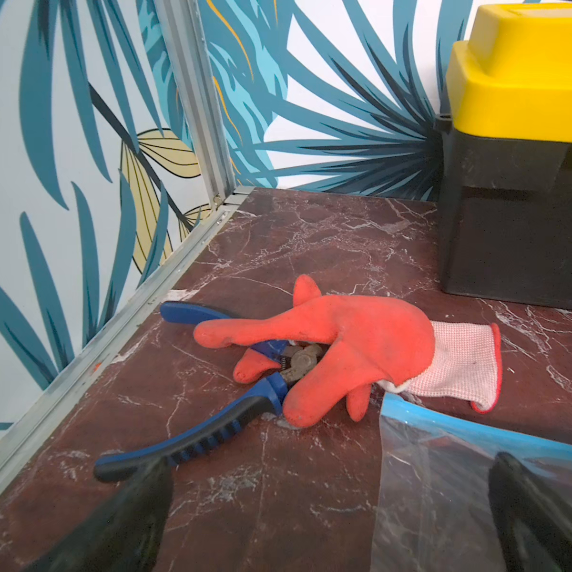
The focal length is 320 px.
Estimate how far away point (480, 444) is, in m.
0.192
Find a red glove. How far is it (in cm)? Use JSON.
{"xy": [377, 330], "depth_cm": 21.5}
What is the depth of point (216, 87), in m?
0.414
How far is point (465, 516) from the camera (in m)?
0.167
